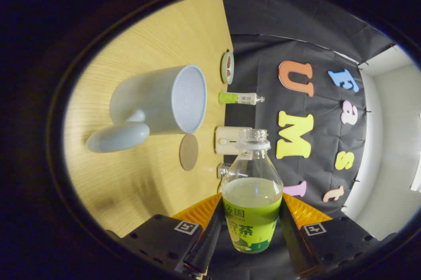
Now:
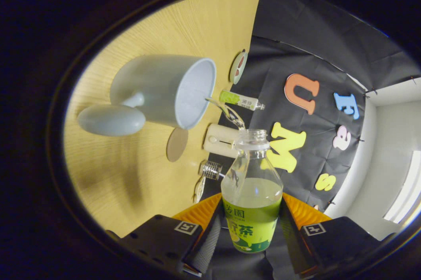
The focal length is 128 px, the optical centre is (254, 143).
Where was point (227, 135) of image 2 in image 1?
[236, 133]
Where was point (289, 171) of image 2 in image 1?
[305, 156]
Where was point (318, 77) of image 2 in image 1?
[308, 60]
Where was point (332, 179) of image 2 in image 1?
[350, 156]
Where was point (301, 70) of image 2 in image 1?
[290, 56]
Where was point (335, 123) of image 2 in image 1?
[338, 100]
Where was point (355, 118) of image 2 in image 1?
[356, 91]
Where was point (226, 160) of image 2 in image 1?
hidden
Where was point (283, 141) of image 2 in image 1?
[292, 128]
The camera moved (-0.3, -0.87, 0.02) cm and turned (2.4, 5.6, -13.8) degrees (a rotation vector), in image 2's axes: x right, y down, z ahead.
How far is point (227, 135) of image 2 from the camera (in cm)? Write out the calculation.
Match in image 1: (236, 133)
Lens distortion: small
Without the rotation = (236, 133) rotated by (-2.4, -5.6, 13.8) degrees = (226, 133)
Disparity in y = 133 - 135 = -2 px, too small to triangulate
Estimated depth ≈ 50.2 cm
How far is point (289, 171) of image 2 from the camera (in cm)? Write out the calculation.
Match in image 1: (305, 156)
Lens distortion: too large to triangulate
Estimated depth ≈ 92.4 cm
